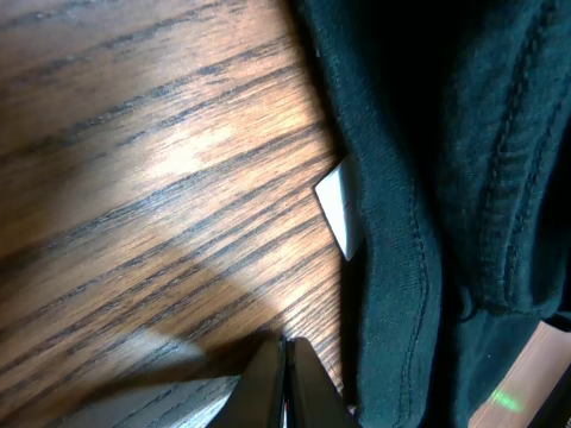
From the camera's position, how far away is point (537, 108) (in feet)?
0.25

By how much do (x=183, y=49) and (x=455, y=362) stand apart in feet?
0.44

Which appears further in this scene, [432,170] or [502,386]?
[502,386]

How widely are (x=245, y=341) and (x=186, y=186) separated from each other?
42mm

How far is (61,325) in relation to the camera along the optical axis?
2.50 inches

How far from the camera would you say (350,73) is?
79mm

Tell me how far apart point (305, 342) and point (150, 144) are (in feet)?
0.17

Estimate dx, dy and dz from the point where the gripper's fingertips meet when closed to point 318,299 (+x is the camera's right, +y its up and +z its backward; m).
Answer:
(0.009, 0.011, -0.008)

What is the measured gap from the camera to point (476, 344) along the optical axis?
141mm

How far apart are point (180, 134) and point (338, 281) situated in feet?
0.20

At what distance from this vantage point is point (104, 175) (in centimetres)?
6.0

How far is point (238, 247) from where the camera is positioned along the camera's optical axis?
8.1 cm

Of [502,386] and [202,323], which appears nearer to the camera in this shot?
[202,323]

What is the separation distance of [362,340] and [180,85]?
0.09m

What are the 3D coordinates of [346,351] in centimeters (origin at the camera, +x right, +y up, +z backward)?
(1.9, -4.3, -11.9)

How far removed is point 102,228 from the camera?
63 millimetres

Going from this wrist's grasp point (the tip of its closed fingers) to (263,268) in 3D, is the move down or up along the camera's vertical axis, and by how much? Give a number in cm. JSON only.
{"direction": "up", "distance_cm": 2.2}

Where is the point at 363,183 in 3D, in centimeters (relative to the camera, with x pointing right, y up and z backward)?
(1.8, 0.7, -9.1)

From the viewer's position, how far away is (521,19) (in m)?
0.07

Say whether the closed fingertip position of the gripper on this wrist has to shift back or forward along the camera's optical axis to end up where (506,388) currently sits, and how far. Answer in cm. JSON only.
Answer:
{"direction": "forward", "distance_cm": 15.4}

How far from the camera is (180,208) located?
0.07 m

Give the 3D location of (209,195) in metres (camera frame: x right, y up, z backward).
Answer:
(-0.014, 0.003, -0.073)

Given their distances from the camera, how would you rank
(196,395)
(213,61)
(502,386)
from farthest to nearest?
(502,386), (196,395), (213,61)

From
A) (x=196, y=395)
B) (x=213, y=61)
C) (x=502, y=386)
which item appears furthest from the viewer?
(x=502, y=386)

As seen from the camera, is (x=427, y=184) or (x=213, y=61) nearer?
(x=213, y=61)

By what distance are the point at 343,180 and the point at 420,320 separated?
0.06 m

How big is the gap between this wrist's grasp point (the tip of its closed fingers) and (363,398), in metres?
0.04
